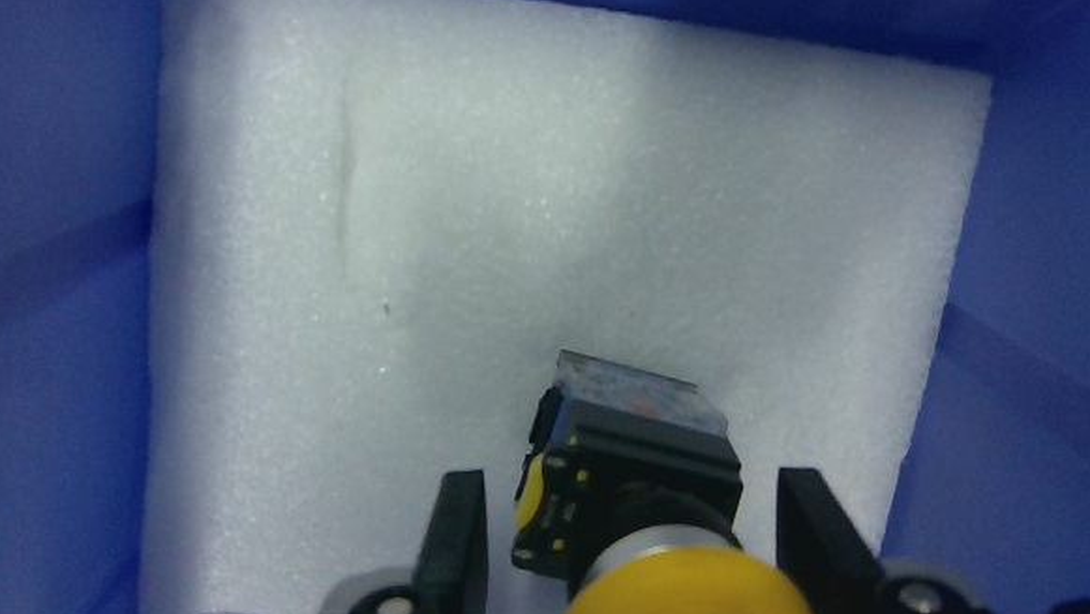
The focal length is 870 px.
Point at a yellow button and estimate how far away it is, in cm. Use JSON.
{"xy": [691, 598], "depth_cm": 11.6}
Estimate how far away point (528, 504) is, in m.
0.155
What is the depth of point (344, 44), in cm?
17.8
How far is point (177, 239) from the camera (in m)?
0.183
